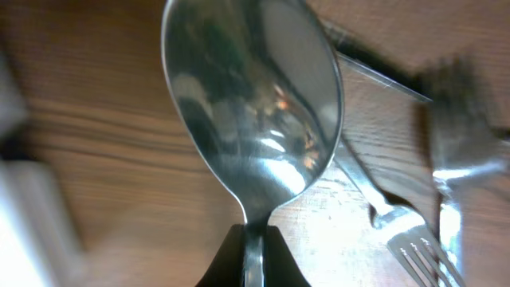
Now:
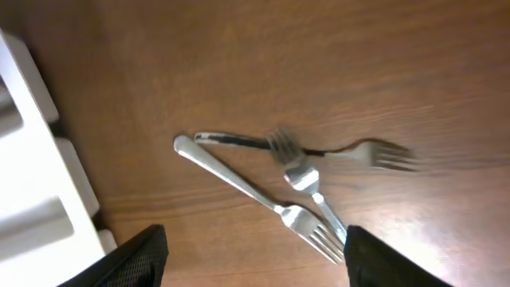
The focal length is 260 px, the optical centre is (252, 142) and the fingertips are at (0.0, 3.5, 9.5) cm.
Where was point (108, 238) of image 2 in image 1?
[33, 180]
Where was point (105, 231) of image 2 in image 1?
[30, 165]
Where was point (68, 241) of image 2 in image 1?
out of view
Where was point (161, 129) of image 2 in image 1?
out of view
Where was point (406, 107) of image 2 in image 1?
out of view
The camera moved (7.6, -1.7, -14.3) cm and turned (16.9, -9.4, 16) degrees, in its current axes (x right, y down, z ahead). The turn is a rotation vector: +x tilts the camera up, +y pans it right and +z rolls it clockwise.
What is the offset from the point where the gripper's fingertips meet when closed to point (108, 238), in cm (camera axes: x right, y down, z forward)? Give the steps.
Match in image 1: (33, 180)
Lens distortion: small
Corrected for the turn = (33, 180) rotated by (-16.9, 9.4, -16) degrees = (105, 310)
Parallax in y = 310 − 238 = 72 px
Pixels from centre = 310 − 142 = 168 px
Depth = (focal length × move down − pixels from centre × move ahead) ÷ parallax = (260 × (-1.7) − 168 × (-14.3)) ÷ 72 = (-442 − (-2402.4)) ÷ 72 = 1960.4 ÷ 72 = 27.2 cm
Right of the camera ≈ -15.3 cm
Down from the camera ≈ 10.2 cm
Offset = (right, down, depth) − fingertips = (-15.3, 10.2, 27.2) − (0.0, 3.5, 9.5) = (-15.3, 6.7, 17.7) cm
Between the fingers? no
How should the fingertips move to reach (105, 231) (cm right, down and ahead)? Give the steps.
Match in image 1: (30, 165)
Lens distortion: small
Corrected for the turn = (30, 165) rotated by (-16.9, 9.4, -16) degrees = (102, 294)
Parallax in y = 294 − 231 = 63 px
Pixels from centre = 294 − 142 = 152 px
Depth = (focal length × move down − pixels from centre × move ahead) ÷ parallax = (260 × (-1.7) − 152 × (-14.3)) ÷ 63 = (-442 − (-2173.6)) ÷ 63 = 1731.6 ÷ 63 = 27.5 cm
Right of the camera ≈ -15.8 cm
Down from the camera ≈ 9.6 cm
Offset = (right, down, depth) − fingertips = (-15.8, 9.6, 27.5) − (0.0, 3.5, 9.5) = (-15.8, 6.1, 18.0) cm
Between the fingers? no
